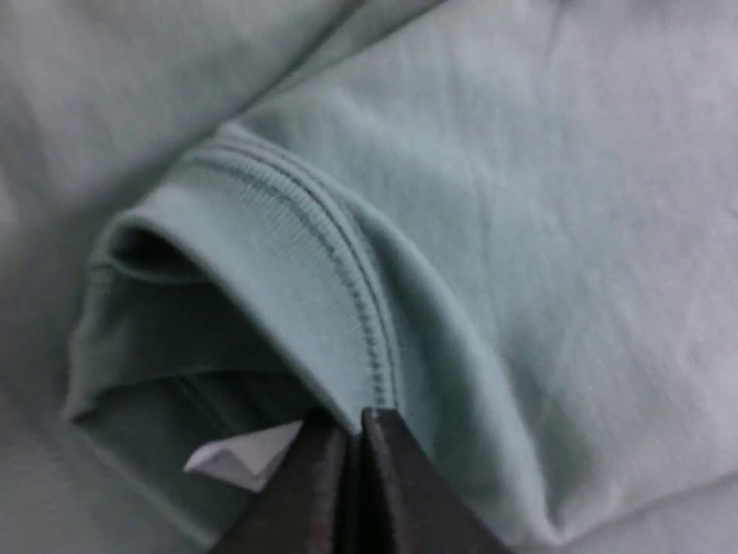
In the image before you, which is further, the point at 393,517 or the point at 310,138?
the point at 310,138

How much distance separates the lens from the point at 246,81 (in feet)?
0.48

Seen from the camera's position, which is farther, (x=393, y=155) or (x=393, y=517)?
(x=393, y=155)

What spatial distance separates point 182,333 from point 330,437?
0.154 ft

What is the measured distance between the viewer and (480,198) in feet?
0.49

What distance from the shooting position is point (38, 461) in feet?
0.46

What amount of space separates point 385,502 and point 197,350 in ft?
0.20

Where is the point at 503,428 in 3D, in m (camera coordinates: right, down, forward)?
(0.027, 0.030, 0.140)

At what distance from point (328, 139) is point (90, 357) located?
0.06m

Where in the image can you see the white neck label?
(239, 457)

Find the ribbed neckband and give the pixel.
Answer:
(304,285)

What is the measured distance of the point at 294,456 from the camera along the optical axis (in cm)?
9.6

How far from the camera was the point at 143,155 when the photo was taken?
0.462ft

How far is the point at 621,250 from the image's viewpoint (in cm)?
16.0

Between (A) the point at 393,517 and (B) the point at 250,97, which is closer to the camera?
(A) the point at 393,517

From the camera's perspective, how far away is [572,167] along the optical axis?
160 millimetres

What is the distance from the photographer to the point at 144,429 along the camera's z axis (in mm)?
139

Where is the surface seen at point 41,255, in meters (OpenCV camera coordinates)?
(-0.066, -0.004, 0.138)

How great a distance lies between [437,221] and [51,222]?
0.259 feet
